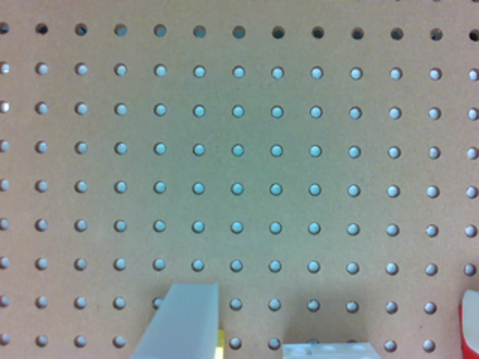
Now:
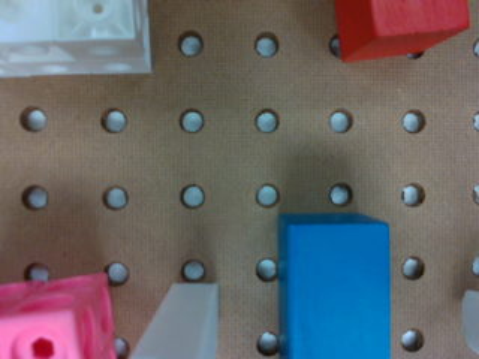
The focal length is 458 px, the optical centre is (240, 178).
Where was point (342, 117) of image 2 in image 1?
out of view
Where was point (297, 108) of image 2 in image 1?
out of view
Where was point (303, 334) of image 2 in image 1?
out of view
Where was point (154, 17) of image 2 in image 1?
out of view
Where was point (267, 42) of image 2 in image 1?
out of view
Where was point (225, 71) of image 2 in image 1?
out of view
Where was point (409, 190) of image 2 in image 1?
out of view
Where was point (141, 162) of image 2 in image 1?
out of view
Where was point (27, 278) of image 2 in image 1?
out of view
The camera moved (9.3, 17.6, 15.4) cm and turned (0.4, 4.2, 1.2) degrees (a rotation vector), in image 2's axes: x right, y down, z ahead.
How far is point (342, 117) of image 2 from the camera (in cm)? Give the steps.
In image 1: out of view, so can't triangulate
Estimated depth ≈ 15.6 cm
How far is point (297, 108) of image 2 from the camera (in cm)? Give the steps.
In image 1: out of view, so can't triangulate
Estimated depth ≈ 15.2 cm
